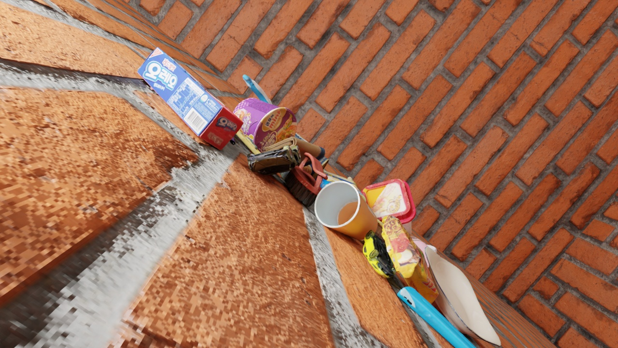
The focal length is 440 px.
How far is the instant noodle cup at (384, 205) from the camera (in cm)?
102.5
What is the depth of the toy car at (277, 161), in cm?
71.1
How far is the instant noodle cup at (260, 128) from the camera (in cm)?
89.8
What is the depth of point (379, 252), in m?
0.682
